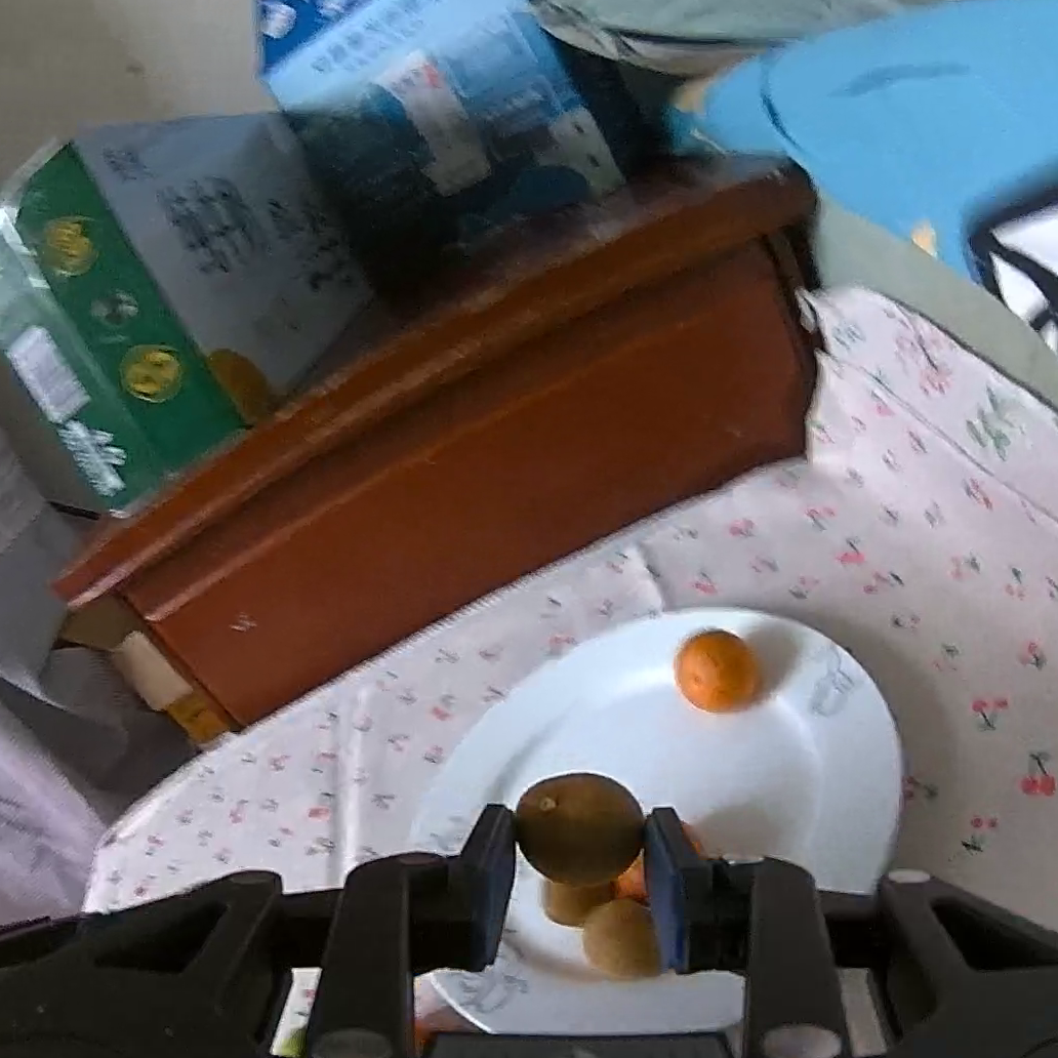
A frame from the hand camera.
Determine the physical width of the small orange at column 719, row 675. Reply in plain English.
Around 1.3 inches, I'd say.
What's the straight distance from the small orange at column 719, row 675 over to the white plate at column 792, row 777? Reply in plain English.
Around 2.0 inches.
